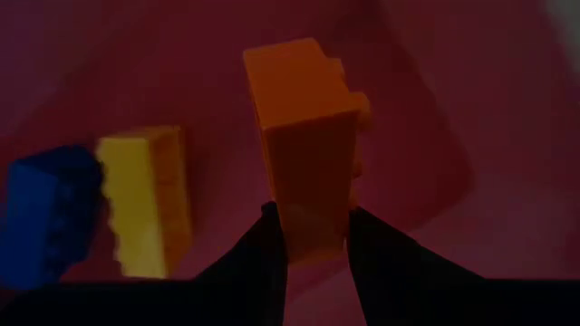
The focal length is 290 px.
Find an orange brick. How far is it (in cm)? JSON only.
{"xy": [304, 146], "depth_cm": 6.1}
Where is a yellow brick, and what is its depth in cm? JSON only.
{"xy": [146, 199], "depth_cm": 12.2}
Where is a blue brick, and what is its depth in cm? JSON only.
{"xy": [50, 213], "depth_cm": 12.3}
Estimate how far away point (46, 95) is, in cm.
14.4
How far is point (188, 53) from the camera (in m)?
0.136
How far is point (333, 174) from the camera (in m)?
0.069
